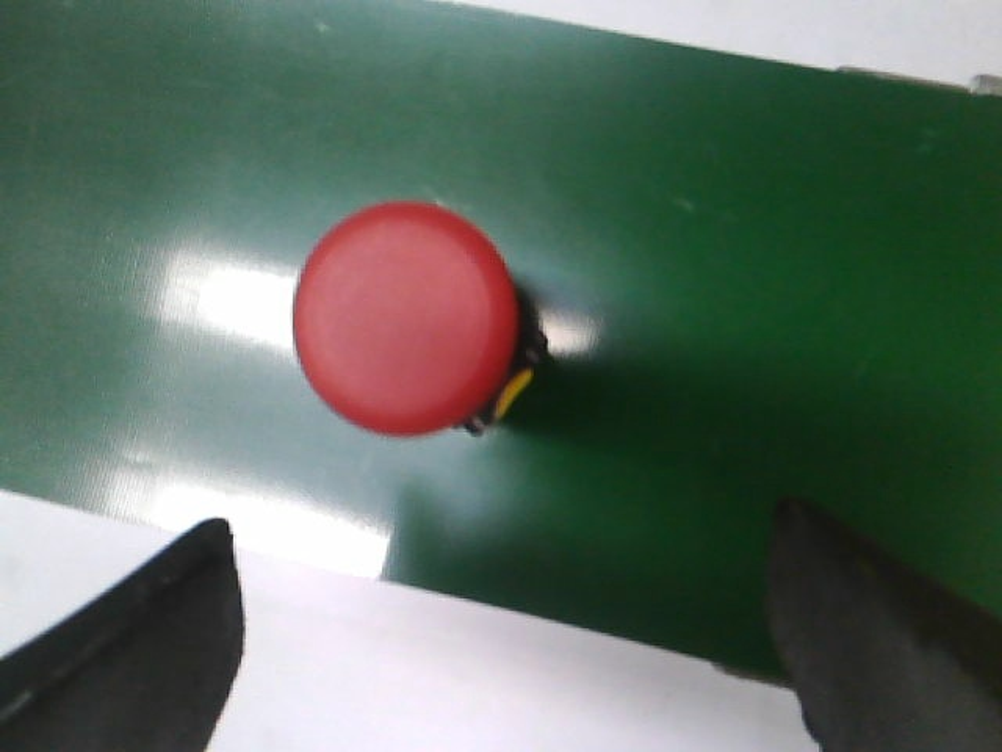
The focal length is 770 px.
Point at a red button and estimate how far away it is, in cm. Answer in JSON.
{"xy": [404, 317], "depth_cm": 10.7}
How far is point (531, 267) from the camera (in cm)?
19.9
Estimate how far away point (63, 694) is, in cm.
7.1
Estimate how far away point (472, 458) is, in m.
0.20
